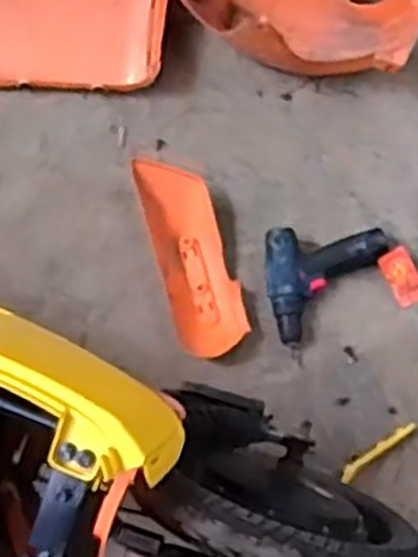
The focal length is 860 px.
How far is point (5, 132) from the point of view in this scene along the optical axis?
1.459 metres

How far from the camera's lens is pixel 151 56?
1.430 meters

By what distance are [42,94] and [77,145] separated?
11.9 centimetres

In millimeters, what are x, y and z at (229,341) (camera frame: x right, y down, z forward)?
(31, 97, 1294)

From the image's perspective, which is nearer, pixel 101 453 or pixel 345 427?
pixel 101 453

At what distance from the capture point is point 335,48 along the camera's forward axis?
147.0 cm

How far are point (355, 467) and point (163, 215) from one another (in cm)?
47.9

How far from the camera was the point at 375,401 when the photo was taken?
127.2 centimetres

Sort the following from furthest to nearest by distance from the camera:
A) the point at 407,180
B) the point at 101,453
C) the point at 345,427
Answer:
the point at 407,180
the point at 345,427
the point at 101,453

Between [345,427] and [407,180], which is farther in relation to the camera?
[407,180]

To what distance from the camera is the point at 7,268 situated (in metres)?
1.359

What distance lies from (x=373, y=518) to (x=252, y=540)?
8.96 inches

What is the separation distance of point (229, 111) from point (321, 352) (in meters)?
0.432

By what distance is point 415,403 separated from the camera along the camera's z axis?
126.1 cm

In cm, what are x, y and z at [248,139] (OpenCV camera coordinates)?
(6.6, -22.3, 142.8)

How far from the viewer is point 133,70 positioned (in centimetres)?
142.2

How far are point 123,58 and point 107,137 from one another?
0.138 metres

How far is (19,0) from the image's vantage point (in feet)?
4.778

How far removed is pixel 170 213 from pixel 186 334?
19.1cm

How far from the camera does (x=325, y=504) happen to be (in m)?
1.040

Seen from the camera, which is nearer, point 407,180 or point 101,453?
point 101,453

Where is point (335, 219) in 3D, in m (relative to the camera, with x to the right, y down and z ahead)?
(0.203, -0.091, 1.383)

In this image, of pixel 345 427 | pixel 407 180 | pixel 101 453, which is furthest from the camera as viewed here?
pixel 407 180
